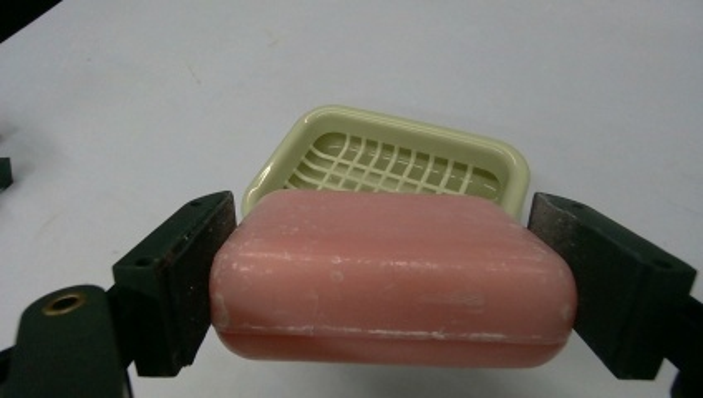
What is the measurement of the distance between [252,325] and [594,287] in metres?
0.069

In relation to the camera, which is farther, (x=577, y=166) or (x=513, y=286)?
(x=577, y=166)

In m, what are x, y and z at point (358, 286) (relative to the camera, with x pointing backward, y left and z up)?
(-0.068, -0.002, -0.016)

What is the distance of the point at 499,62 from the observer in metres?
0.239

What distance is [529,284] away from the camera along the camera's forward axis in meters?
0.069

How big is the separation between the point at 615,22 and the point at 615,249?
9.59 inches

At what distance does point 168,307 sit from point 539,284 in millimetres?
70

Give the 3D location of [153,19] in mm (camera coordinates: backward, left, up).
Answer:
(-380, 210, 191)

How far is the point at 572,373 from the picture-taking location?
138mm

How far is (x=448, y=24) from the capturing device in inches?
10.73

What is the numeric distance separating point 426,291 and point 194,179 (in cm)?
20.8

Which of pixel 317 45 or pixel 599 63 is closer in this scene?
pixel 599 63

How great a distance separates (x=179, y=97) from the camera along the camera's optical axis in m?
0.293

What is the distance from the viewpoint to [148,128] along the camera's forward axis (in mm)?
280

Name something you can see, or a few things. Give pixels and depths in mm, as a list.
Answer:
- soap dish (390, 163): 191 mm

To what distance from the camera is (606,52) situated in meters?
0.224

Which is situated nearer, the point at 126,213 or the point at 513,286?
the point at 513,286

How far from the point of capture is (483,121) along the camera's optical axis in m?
0.214
